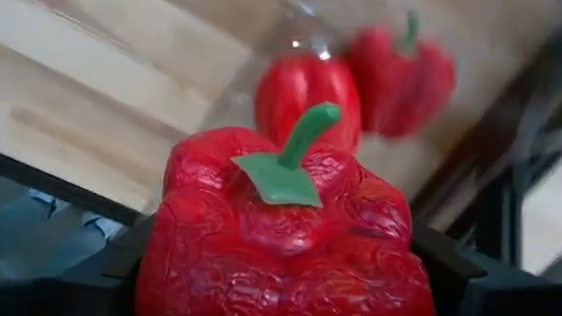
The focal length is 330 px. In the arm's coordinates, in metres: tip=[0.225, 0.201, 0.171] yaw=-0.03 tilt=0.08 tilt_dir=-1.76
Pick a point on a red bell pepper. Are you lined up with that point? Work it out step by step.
Red bell pepper: at (289, 250)
Where the gripper would land: (265, 107)
Offset right in the image ≈ -0.003 m
Offset up in the image ≈ 0.019 m, after correcting for the viewing angle (in raw pixels, the point is below the landing spot)
Image right, in the arm's axes = (cos(yaw), sin(yaw)) = (cos(-0.03), sin(-0.03)) = (1.000, -0.030)
Image up, in the arm's axes = (-sin(yaw), cos(yaw)) = (0.030, 1.000)
Move = offset right × image right + offset up × image up = -0.003 × (1.000, -0.030) + 0.019 × (0.030, 1.000) = (-0.002, 0.019) m
New position = tip + move = (0.225, 0.201) + (-0.002, 0.019) = (0.223, 0.220) m
Distance to move = √((-0.002)² + 0.019²) = 0.019 m
Lined up (within 0.02 m)? 0.019 < 0.02, so yes
